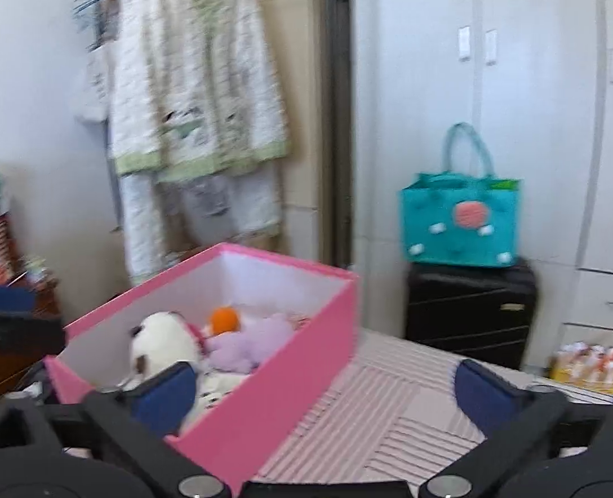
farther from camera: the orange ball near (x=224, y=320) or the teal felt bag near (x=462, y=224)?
The teal felt bag.

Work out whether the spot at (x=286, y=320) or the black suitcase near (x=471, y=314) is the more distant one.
The black suitcase near (x=471, y=314).

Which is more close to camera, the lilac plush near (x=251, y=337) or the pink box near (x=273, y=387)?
The pink box.

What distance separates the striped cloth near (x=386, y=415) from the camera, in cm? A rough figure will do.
40 centimetres.

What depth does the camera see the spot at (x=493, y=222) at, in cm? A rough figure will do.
94 centimetres.

